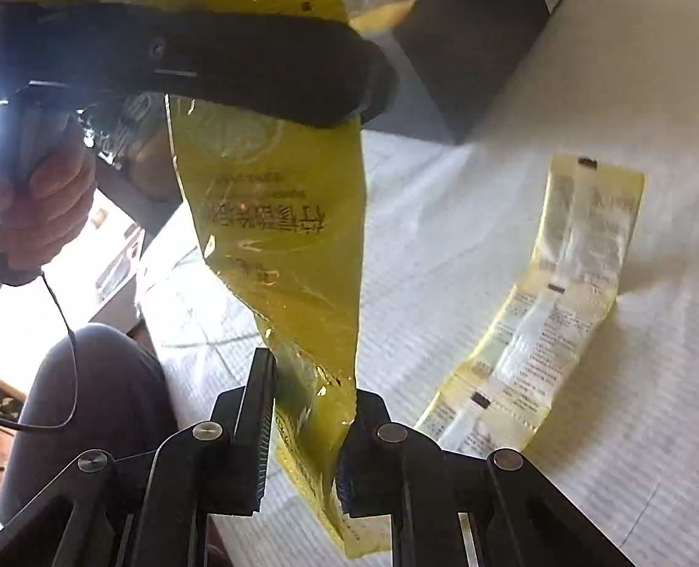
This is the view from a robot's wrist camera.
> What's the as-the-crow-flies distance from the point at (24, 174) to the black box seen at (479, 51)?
35.8 cm
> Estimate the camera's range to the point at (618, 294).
18.0 cm
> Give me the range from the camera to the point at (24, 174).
11.9 cm
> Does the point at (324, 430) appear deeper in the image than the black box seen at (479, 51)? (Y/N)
N
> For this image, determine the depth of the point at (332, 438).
9.2 cm
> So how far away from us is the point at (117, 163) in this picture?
89.6 cm
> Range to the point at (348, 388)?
9.6 cm
